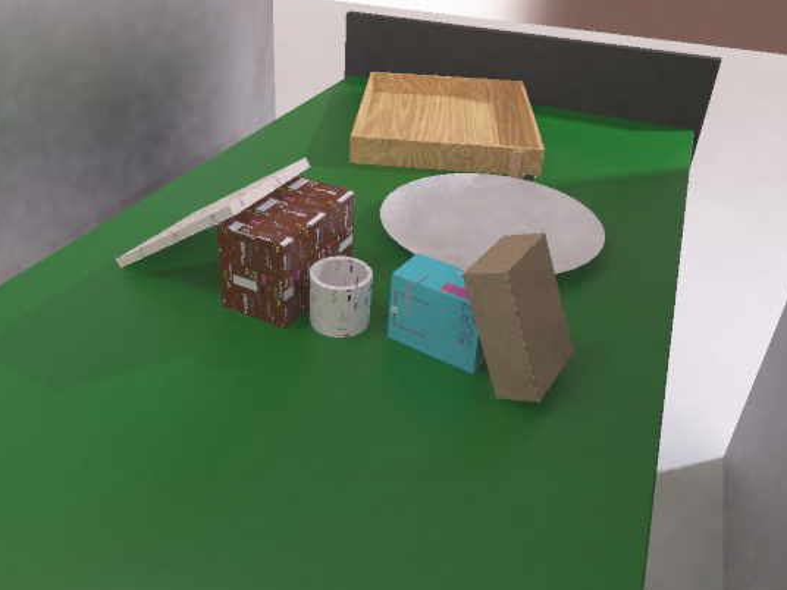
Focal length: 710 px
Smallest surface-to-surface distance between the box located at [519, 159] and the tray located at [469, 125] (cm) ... 3.0 cm
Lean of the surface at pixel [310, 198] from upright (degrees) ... 90 deg
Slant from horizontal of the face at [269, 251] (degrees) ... 90 deg
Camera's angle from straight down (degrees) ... 56 deg
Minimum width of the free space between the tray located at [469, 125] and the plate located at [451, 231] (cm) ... 4.9 cm
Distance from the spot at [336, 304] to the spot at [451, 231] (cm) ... 24.5 cm
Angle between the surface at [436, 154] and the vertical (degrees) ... 0 deg
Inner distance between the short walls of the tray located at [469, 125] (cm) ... 31.0 cm
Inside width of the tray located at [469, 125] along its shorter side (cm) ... 25.4 cm
